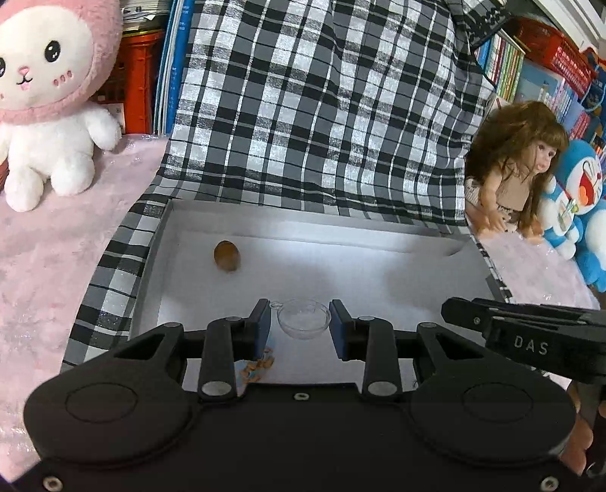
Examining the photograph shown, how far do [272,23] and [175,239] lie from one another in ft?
0.776

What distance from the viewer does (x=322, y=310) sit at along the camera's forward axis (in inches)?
7.99

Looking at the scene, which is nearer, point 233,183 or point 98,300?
point 98,300

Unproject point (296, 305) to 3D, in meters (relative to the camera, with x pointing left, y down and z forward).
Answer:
(0.004, 0.049, 0.200)

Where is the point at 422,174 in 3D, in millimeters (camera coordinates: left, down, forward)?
(-165, -87, 352)

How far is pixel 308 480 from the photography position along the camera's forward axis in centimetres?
3.4

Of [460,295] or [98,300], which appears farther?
[460,295]

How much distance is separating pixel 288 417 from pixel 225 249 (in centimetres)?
16.3

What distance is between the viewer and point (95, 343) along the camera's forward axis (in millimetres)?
137

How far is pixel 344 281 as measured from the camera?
22.6 cm

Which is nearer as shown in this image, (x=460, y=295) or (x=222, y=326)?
(x=222, y=326)

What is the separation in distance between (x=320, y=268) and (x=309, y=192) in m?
0.107

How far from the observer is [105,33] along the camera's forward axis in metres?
0.145

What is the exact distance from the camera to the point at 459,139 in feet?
1.109

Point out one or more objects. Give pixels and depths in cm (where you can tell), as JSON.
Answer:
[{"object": "blue plush", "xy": [583, 197]}, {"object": "shallow white box", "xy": [303, 223], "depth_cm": 23.3}, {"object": "small clear plastic cup", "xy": [303, 320]}, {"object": "red crate", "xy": [136, 83], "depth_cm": 25.5}]

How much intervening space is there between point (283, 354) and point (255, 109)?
0.240m

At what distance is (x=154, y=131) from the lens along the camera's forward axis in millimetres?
312

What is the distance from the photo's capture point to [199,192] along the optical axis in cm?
26.2
